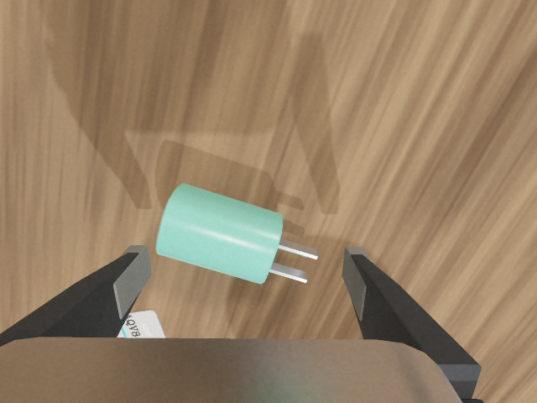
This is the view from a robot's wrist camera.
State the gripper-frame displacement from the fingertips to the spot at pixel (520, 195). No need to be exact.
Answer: 13 centimeters right, 2 centimeters up and 2 centimeters forward.
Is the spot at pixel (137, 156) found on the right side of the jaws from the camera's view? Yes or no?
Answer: No.
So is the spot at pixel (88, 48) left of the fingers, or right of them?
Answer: Left, that's it.
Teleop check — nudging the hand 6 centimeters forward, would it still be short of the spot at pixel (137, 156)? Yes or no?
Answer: No.
